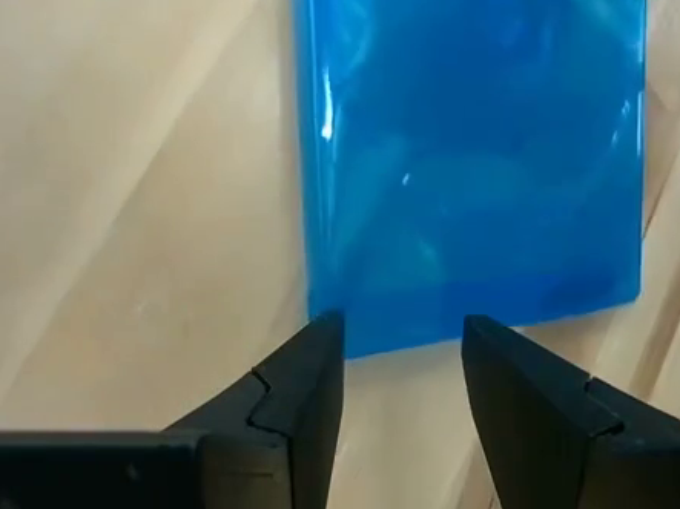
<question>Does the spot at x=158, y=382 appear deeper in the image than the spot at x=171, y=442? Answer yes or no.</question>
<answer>Yes</answer>
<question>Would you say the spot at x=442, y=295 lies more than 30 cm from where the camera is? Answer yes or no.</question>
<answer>No</answer>
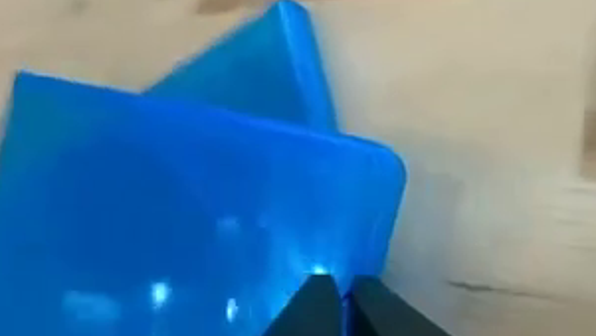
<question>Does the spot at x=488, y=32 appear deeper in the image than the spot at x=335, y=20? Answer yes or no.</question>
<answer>No</answer>
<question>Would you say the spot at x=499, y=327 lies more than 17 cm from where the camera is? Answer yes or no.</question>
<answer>No</answer>
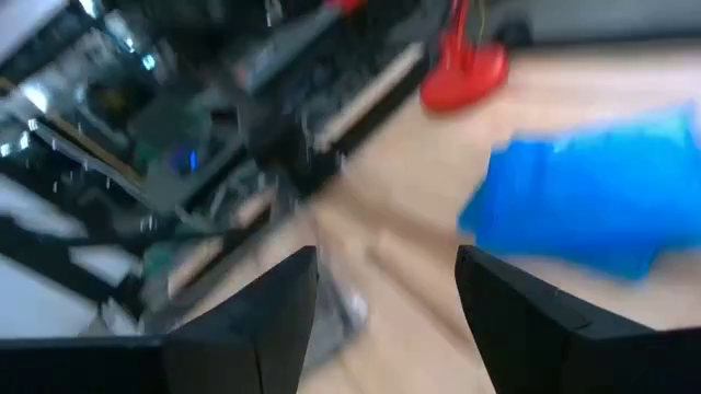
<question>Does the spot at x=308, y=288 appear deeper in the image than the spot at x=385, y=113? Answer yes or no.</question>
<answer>No</answer>
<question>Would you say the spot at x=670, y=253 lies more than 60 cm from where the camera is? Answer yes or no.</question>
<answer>No</answer>
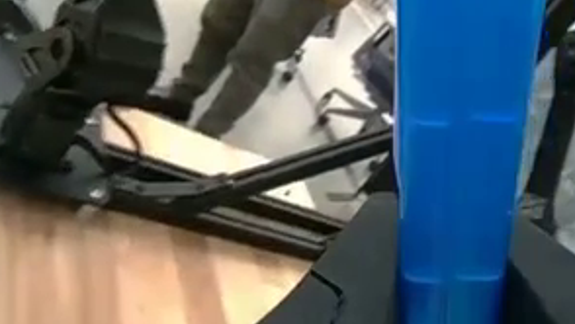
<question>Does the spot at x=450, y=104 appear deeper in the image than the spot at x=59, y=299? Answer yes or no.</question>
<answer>No</answer>
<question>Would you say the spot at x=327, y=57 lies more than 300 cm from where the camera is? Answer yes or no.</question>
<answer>Yes</answer>
